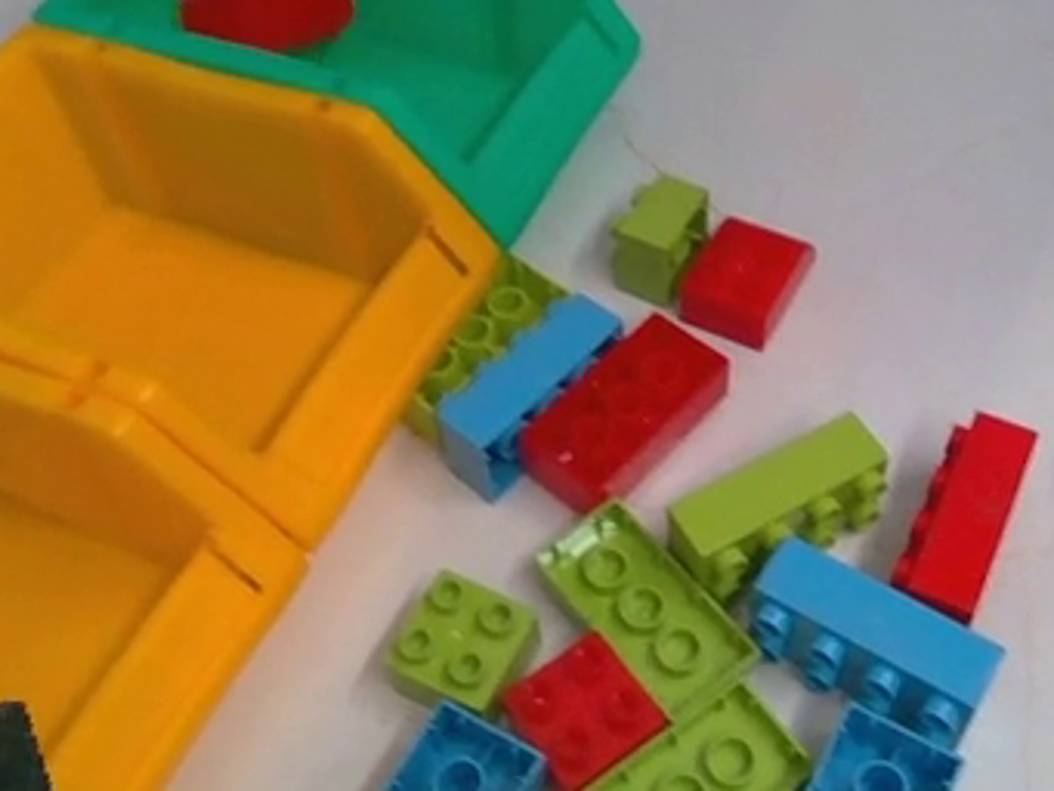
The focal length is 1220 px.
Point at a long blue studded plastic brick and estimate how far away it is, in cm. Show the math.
Pixel: (857, 638)
Opposite edges: (754, 586), (979, 703)
Size in pixels = √((979 - 754)² + (703 - 586)²) = 254 px
Real size ≈ 6.3 cm
Depth = focal length × real size / size in pixels = 1220 × 6.3 / 254 = 30.3 cm
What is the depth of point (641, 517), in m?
0.373
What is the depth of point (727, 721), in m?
0.322
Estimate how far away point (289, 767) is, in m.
0.328
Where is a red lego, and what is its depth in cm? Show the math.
Pixel: (659, 378)
Opposite edges: (546, 487), (701, 340)
Size in pixels = √((701 - 546)² + (487 - 340)²) = 214 px
Real size ≈ 6.7 cm
Depth = focal length × real size / size in pixels = 1220 × 6.7 / 214 = 38.2 cm
